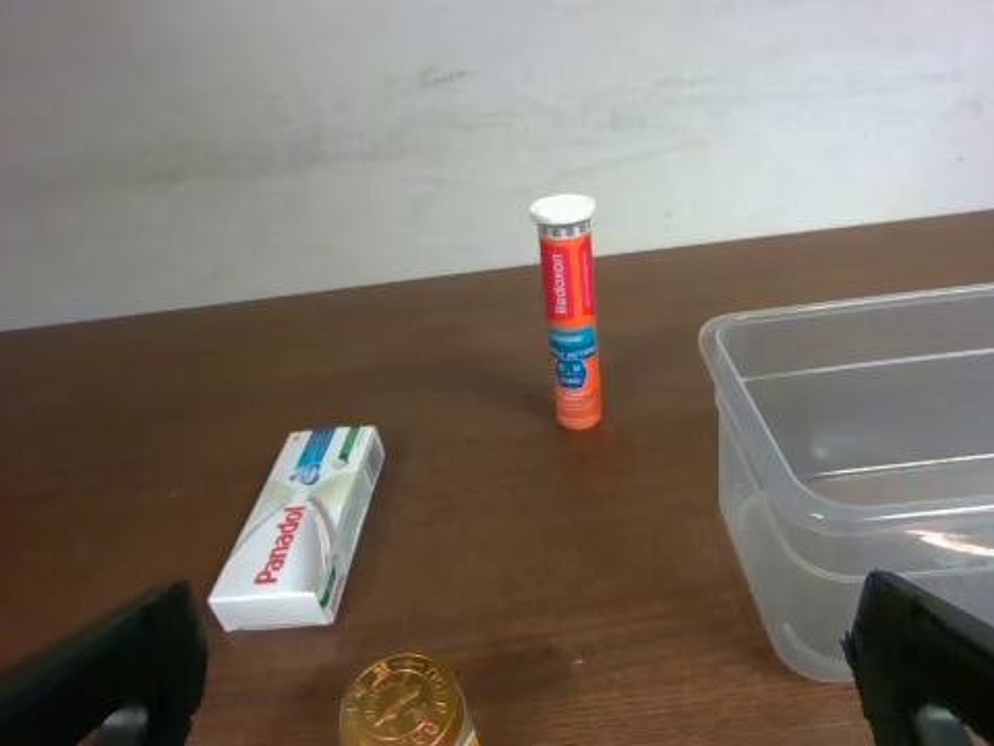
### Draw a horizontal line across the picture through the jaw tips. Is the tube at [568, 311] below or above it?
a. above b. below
a

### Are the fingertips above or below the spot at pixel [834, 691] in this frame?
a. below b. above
b

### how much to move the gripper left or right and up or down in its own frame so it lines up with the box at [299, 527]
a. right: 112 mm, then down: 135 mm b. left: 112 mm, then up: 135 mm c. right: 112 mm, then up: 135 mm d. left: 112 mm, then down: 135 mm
d

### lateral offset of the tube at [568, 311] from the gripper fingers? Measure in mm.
Right: 19 mm

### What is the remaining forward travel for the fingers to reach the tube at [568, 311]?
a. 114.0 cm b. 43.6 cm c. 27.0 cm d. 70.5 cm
c

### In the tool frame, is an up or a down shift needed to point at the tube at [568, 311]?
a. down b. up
a

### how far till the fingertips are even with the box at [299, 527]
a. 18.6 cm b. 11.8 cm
a

